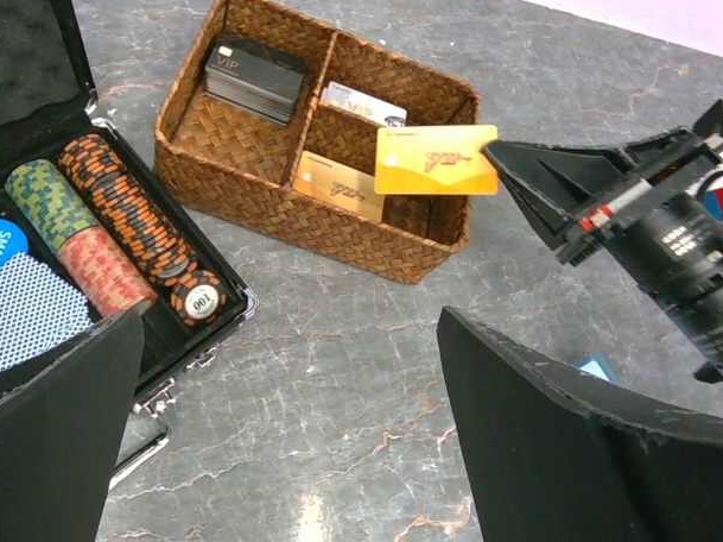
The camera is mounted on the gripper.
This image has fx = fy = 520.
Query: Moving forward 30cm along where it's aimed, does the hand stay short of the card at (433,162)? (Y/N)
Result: N
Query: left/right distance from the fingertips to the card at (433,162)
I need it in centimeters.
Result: 10 right
